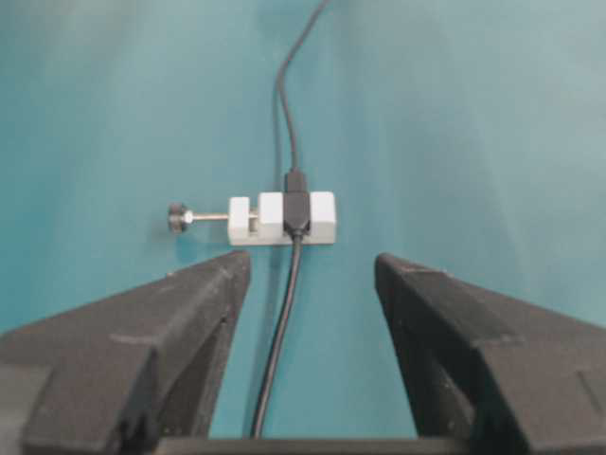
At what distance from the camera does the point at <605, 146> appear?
approximately 16.8 inches
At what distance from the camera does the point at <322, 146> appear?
approximately 16.8 inches
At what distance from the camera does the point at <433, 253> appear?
approximately 14.4 inches
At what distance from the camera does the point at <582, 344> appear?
approximately 3.1 inches
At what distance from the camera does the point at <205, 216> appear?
approximately 14.2 inches
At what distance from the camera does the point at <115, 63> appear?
approximately 19.2 inches
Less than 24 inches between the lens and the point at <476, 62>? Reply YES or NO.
YES
